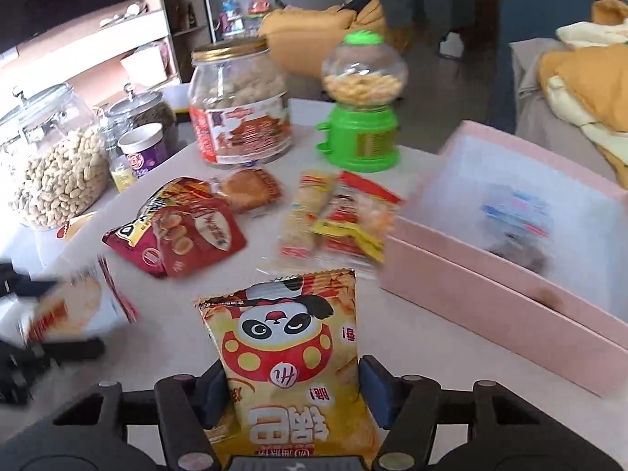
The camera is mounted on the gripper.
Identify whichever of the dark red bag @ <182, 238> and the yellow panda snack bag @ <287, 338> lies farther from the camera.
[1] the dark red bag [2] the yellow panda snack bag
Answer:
1
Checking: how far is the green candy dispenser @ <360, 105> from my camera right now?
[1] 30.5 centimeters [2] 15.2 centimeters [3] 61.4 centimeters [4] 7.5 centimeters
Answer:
1
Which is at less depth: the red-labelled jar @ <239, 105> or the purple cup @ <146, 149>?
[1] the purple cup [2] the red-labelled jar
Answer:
2
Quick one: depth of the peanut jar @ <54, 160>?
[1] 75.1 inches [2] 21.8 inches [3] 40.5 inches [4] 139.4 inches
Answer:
2
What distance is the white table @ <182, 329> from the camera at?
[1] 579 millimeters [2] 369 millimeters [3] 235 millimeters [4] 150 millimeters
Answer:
3
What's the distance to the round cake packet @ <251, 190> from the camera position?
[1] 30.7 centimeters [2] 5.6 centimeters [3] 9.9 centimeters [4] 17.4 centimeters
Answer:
1
